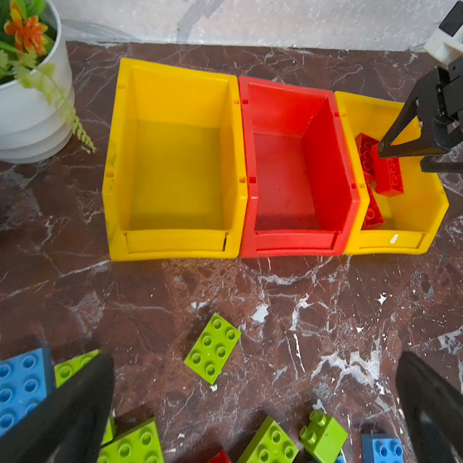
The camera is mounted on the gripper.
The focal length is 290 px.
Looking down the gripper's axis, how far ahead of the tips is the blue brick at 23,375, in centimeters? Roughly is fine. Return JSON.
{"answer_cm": 8}

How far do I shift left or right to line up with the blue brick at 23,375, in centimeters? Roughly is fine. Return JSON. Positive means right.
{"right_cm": -18}

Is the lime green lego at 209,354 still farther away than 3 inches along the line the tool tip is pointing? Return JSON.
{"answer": true}

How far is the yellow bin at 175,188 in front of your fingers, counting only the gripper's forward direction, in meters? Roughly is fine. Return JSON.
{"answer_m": 0.24}

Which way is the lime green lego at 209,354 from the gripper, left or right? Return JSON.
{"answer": "left"}

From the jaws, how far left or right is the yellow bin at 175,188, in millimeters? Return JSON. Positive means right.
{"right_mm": -87}

